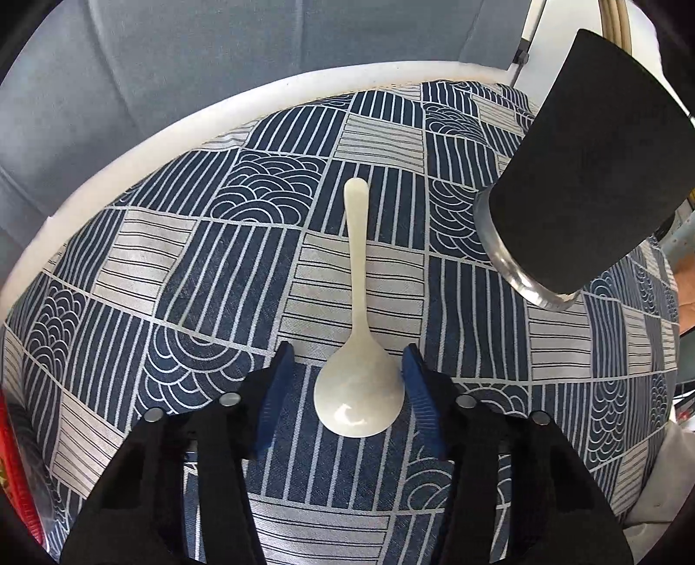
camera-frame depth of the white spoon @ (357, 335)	0.131 m
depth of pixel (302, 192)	0.174 m
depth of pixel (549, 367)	0.130 m
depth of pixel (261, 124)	0.205 m
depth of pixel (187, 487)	0.088 m
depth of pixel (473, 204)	0.184 m
